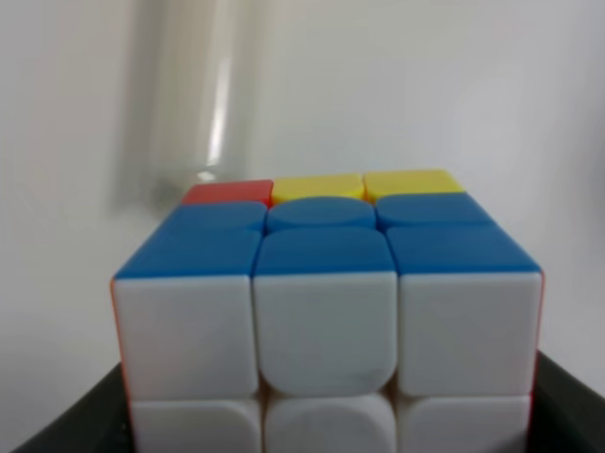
### Give the depth of the cube at (330, 317) relative to the camera. In millimetres, please. Use a full sentence.
In camera coordinates, the cube at (330, 317) has a depth of 79 mm.

### If I drew a straight line from the cube at (330, 317) to point (494, 71), how long would it be? In millimetres, please. Use a full sentence.
The Euclidean distance from the cube at (330, 317) to point (494, 71) measures 300 mm.

### what is distance between point (530, 20) and point (176, 173)
In millimetres, please. Use a full sentence.
The straight-line distance between point (530, 20) and point (176, 173) is 223 mm.

